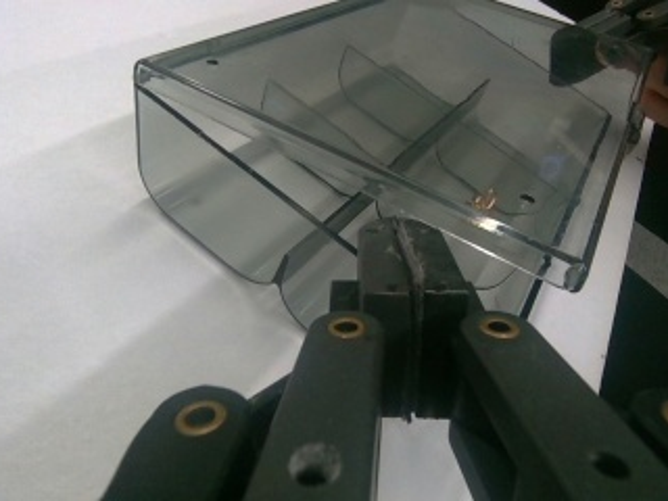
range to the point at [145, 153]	145 mm
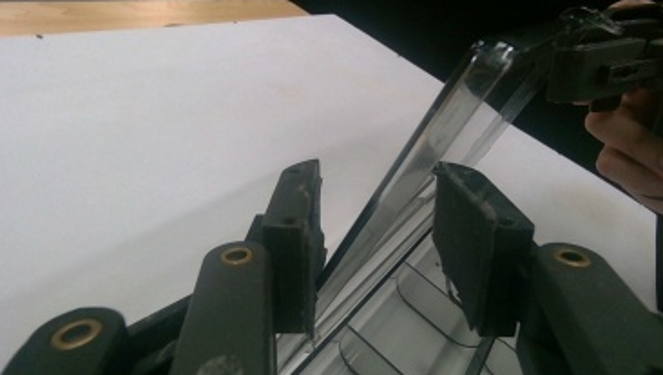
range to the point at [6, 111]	245 mm
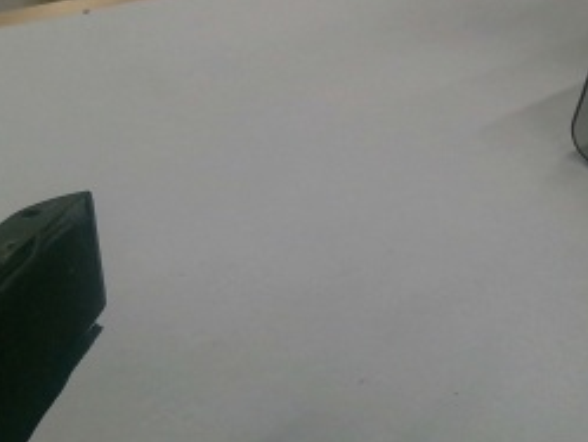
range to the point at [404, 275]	177 mm
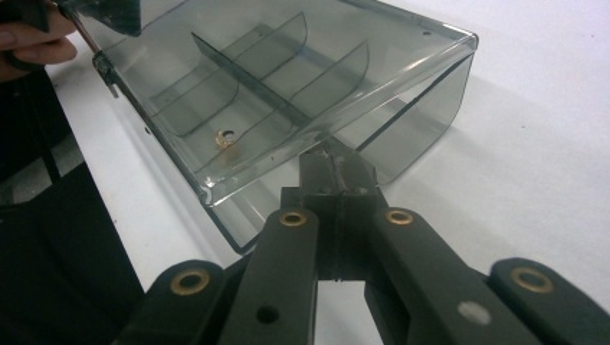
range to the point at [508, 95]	163 mm
